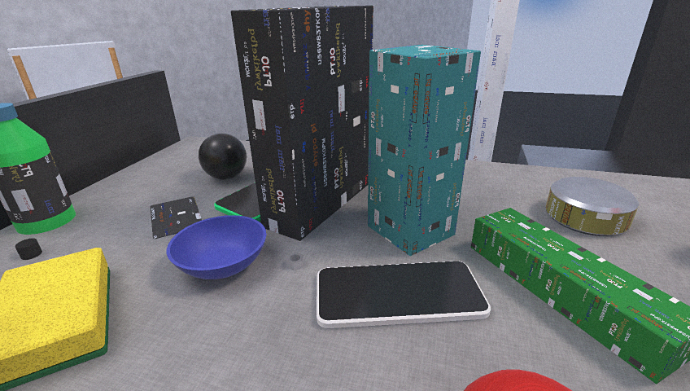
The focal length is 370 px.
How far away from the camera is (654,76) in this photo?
1.725 metres

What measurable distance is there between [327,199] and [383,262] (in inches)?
4.21

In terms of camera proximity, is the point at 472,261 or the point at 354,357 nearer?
the point at 354,357

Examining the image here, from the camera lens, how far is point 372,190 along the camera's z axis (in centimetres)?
39.9

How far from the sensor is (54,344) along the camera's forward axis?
256 mm

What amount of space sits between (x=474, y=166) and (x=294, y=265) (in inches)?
13.63

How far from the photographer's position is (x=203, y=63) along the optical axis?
2.637 metres

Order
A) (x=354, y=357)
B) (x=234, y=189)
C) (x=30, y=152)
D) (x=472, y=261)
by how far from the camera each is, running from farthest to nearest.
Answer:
(x=234, y=189), (x=30, y=152), (x=472, y=261), (x=354, y=357)

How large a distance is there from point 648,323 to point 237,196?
0.422 m

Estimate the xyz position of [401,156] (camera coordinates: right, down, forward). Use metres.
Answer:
(0.052, -0.036, 0.343)

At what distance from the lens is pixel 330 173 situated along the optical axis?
1.398ft

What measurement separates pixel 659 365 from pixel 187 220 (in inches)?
17.70

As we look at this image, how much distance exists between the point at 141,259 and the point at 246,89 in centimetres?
20.3

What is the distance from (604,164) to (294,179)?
196.3 cm

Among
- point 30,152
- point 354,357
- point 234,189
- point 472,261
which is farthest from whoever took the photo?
point 234,189

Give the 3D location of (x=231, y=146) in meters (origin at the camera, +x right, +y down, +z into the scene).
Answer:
(-0.157, -0.068, 0.515)

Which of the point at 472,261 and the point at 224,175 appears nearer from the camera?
the point at 472,261

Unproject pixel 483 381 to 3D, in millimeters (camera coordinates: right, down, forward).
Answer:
(69, 93, 186)

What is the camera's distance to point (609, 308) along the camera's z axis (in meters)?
0.265

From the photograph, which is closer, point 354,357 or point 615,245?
point 354,357

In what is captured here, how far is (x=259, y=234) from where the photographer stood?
37.6cm

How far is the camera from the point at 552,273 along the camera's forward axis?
302mm

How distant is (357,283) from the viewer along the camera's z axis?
330 millimetres
